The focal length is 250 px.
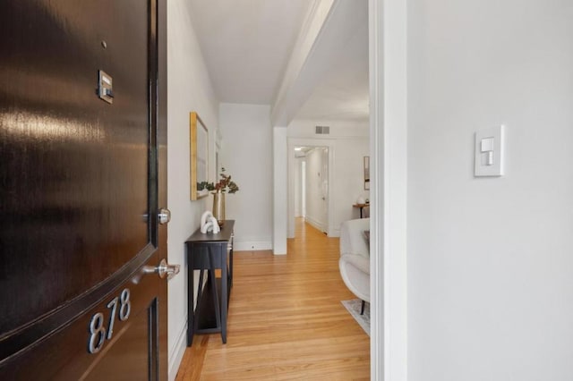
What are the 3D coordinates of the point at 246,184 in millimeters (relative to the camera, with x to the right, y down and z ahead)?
(-733, -107, 4562)

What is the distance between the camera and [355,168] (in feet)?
18.8

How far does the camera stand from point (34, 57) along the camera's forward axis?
1.24 ft

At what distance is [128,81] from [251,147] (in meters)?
3.91

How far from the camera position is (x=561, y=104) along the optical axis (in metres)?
0.45

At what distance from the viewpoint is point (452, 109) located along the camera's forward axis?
672 millimetres

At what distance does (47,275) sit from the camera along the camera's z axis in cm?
40

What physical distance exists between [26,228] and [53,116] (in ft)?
0.61

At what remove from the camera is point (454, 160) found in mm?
670

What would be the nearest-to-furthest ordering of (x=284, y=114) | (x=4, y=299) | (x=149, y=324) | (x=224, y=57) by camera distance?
(x=4, y=299) → (x=149, y=324) → (x=224, y=57) → (x=284, y=114)

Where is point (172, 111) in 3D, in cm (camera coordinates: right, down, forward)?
(-73, -51, 158)

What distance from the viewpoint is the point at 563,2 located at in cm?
45

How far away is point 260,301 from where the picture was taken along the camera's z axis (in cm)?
254

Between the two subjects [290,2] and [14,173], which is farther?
[290,2]

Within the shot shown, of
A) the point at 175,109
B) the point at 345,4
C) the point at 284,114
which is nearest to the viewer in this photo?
the point at 345,4

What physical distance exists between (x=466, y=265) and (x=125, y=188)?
0.91 metres

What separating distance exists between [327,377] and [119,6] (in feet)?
6.51

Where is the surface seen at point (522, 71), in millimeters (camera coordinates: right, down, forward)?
(486, -244, 511)

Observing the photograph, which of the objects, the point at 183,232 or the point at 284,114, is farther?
the point at 284,114

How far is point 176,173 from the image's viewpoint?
5.51 ft

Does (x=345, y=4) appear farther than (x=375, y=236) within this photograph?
Yes

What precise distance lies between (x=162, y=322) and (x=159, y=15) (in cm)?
112

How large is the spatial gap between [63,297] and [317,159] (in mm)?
6842
